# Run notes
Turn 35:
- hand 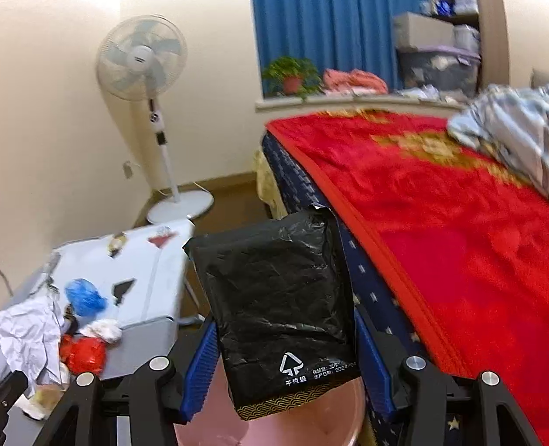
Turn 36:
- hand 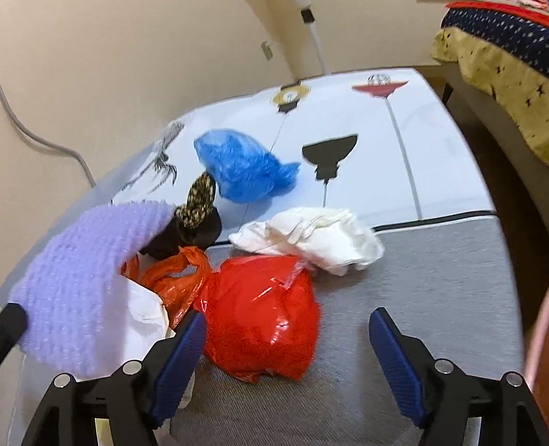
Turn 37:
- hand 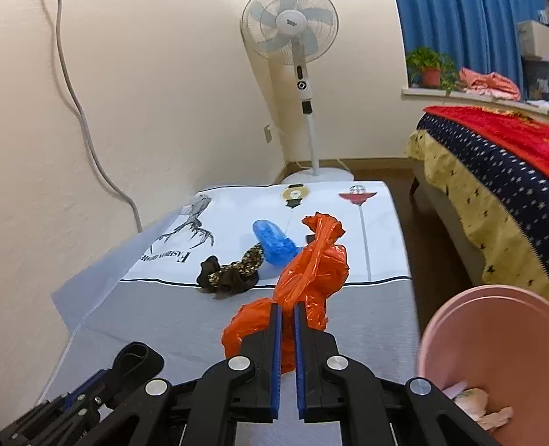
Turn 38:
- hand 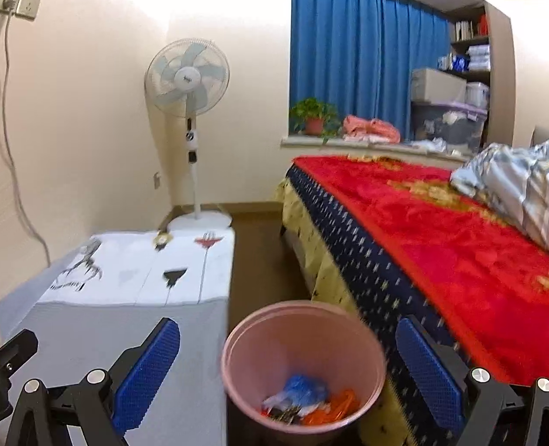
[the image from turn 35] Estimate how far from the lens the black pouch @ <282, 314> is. Approx. 0.103 m
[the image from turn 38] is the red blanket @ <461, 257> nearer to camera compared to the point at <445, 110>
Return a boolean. True
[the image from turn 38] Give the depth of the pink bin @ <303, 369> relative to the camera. Approx. 0.499 m
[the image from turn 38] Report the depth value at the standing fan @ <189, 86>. Approx. 1.165 m
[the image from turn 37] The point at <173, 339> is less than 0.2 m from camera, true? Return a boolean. False
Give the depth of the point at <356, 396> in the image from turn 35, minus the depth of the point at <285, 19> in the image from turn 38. -1.108 m
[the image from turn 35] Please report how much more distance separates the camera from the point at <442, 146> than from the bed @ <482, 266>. Approx. 0.383 m
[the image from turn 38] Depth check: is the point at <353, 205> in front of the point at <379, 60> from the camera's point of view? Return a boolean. True
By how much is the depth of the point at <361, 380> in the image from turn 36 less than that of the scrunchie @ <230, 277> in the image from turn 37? 0.239 m
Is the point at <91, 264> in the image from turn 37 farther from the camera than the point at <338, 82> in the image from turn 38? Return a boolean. False
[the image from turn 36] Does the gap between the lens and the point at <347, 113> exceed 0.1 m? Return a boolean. True
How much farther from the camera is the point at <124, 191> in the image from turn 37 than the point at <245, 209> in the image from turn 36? 0.230 m
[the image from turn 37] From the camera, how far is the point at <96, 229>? Approx. 0.388 m
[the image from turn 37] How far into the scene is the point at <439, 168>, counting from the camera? Approx. 0.697 m
